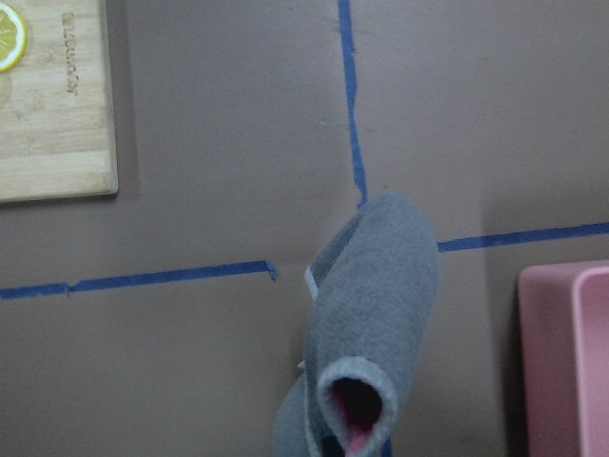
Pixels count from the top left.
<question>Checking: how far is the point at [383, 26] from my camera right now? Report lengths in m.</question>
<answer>Approx. 0.381m</answer>
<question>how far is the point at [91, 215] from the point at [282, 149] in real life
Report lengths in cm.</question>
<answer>Approx. 18.0cm</answer>
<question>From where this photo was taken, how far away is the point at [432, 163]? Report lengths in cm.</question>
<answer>Approx. 38.2cm</answer>
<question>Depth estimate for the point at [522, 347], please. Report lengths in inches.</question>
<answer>Approx. 14.7in</answer>
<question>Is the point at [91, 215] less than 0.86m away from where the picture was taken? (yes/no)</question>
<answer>Yes</answer>
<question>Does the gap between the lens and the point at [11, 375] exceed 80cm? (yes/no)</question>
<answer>No</answer>
